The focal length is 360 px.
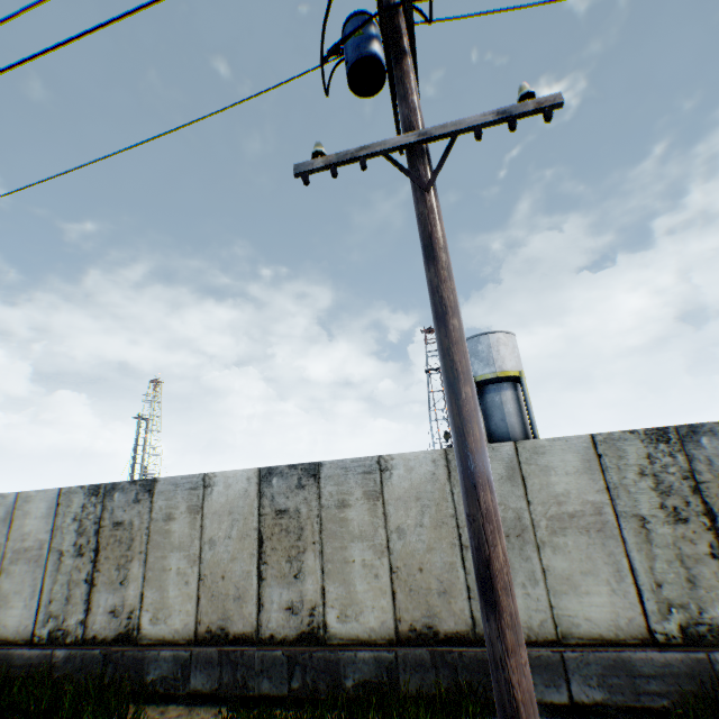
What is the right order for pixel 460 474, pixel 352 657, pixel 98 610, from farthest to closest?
1. pixel 98 610
2. pixel 352 657
3. pixel 460 474

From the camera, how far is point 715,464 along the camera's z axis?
5547 mm

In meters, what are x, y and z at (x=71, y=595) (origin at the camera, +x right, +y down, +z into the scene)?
(-5.86, 4.81, 7.30)

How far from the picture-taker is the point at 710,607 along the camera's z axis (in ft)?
16.6

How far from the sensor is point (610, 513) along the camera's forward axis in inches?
223

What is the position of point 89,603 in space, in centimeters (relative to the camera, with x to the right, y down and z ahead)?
(-538, 487, 716)

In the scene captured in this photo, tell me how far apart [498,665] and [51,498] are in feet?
32.9

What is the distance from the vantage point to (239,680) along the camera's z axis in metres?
6.09

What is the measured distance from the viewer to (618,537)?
5.54m

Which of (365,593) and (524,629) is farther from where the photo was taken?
(365,593)

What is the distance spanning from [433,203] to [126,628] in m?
9.02

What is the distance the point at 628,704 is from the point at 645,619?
3.62 feet

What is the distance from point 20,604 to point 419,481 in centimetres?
872

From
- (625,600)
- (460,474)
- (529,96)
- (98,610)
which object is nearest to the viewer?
(460,474)

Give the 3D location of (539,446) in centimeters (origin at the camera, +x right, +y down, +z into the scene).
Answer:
(310, 150, 618)

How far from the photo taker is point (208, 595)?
21.9ft

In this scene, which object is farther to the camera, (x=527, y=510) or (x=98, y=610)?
(x=98, y=610)

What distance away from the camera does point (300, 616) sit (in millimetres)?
6219

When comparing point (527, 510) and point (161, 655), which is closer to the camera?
point (527, 510)

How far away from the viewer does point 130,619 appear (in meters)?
6.88

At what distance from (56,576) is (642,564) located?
10.9 meters

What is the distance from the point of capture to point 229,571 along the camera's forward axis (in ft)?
22.1

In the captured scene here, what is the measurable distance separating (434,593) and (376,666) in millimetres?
1424
